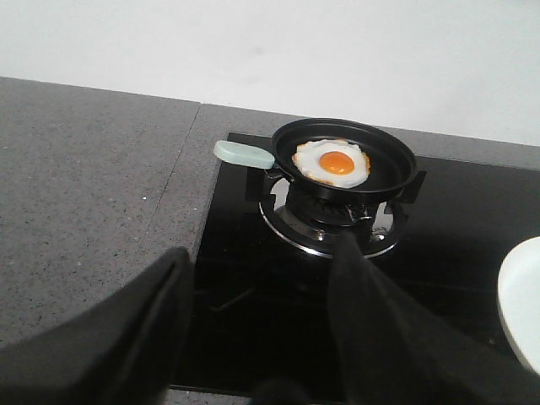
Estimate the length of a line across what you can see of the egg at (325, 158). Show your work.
Physical size ≈ 8.5 cm
Edges: (297, 150), (369, 171)
Apparent size = √((369 - 297)² + (171 - 150)²) = 75 px
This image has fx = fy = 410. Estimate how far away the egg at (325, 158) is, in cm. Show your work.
Distance = focal length · physical size / apparent size = 410 · 8.5 / 75 = 46.5 cm
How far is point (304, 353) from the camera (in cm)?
35.2
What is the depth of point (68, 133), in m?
0.596
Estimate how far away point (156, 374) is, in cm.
9.0
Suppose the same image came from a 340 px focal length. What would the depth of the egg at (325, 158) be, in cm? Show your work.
Distance = focal length · physical size / apparent size = 340 · 8.5 / 75 = 38.5 cm
